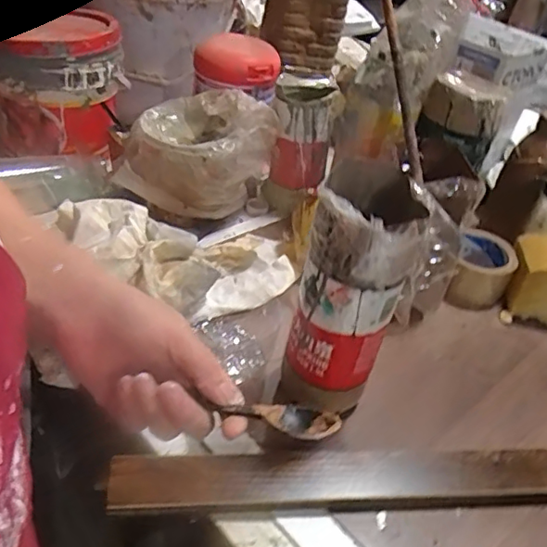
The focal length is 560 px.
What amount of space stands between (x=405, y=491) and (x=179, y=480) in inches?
7.52

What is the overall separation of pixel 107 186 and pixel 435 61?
19.41 inches

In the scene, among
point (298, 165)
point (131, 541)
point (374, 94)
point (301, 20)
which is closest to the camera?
point (374, 94)

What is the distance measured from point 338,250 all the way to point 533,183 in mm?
516

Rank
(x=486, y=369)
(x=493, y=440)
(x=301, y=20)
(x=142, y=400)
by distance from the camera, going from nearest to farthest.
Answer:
(x=142, y=400) → (x=493, y=440) → (x=486, y=369) → (x=301, y=20)

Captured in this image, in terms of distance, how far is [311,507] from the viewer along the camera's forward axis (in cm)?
47.1

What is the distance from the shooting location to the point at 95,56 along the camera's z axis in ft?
2.508

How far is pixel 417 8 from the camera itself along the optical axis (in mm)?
690

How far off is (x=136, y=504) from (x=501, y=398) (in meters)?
0.394

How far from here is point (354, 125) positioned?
0.751 m

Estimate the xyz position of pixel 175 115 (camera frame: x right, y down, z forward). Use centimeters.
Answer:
(-13.8, -22.3, 79.4)

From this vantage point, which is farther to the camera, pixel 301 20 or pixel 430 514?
pixel 301 20

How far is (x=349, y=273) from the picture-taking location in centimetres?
44.0

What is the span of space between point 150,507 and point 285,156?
52.8cm

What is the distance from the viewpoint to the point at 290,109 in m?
0.769

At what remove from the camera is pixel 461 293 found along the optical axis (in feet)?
2.525

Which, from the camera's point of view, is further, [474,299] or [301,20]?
[301,20]

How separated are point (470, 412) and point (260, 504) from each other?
249 millimetres

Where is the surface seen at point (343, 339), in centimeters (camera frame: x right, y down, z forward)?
(6.0, 5.7, 48.1)

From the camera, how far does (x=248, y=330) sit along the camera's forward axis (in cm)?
61.8

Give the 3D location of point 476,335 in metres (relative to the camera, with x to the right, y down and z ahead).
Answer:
(0.250, 0.076, 0.694)

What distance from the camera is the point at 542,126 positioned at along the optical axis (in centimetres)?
79.2

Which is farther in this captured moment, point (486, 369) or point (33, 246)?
point (486, 369)
